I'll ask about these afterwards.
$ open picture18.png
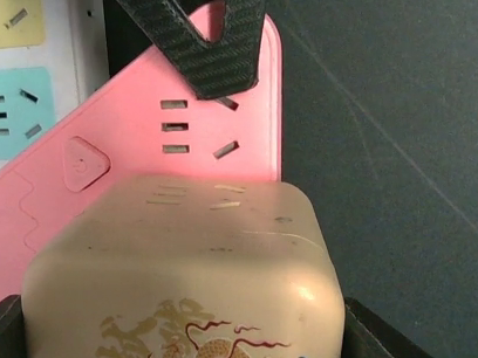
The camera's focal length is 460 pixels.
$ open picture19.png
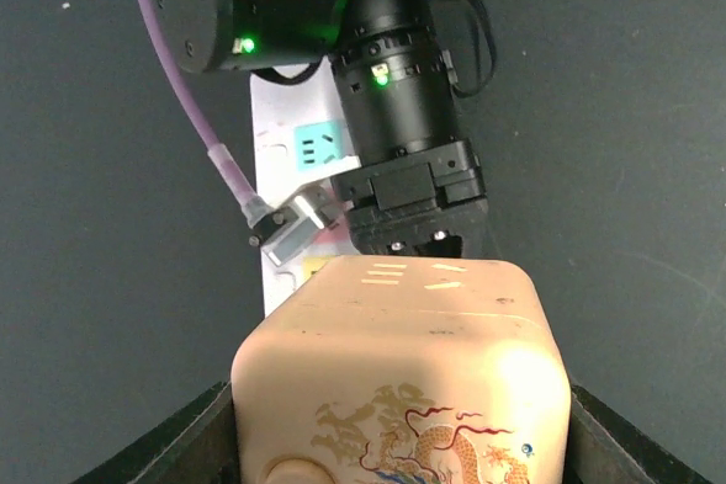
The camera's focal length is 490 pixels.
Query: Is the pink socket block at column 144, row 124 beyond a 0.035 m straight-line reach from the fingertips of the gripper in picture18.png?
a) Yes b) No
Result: a
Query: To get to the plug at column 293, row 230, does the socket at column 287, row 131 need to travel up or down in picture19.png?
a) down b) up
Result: a
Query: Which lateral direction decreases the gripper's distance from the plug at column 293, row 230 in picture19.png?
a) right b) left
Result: b
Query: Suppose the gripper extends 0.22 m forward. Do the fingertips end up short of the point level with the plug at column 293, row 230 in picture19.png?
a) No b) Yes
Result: a
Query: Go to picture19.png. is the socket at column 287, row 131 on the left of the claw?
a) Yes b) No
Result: a
